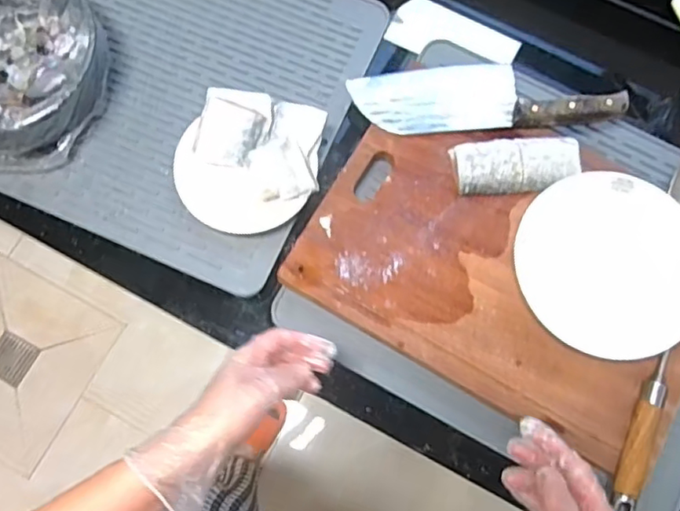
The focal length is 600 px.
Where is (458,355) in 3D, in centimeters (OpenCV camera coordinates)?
(11.6, 9.8, 58.9)

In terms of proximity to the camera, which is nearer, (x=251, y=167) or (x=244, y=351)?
(x=244, y=351)

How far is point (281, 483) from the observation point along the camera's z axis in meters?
1.256

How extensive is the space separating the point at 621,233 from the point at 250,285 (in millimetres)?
379

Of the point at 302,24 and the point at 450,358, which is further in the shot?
the point at 302,24

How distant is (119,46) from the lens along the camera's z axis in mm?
703

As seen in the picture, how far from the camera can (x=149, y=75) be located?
705 millimetres

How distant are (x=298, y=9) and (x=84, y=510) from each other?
58.3 centimetres

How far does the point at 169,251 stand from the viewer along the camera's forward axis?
64.8 cm

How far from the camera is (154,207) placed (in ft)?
2.173

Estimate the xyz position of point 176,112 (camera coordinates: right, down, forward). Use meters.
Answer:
(-0.187, -0.163, 0.687)

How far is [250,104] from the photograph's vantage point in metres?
0.636

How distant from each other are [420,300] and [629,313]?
0.650 feet

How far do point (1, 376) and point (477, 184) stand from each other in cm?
121.9

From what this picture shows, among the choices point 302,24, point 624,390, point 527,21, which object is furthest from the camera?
point 527,21

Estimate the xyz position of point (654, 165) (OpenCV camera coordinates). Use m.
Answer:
(0.355, -0.102, 0.691)

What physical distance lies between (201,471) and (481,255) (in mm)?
354

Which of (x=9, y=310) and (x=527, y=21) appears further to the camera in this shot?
(x=9, y=310)

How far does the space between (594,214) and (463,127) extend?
0.528ft

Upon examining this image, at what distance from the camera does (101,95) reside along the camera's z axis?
678 millimetres

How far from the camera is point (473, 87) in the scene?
668mm

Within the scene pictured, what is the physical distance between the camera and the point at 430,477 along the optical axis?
1.259 m

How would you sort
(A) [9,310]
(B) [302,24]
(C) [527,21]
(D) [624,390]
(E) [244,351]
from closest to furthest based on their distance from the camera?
(E) [244,351] < (D) [624,390] < (B) [302,24] < (C) [527,21] < (A) [9,310]
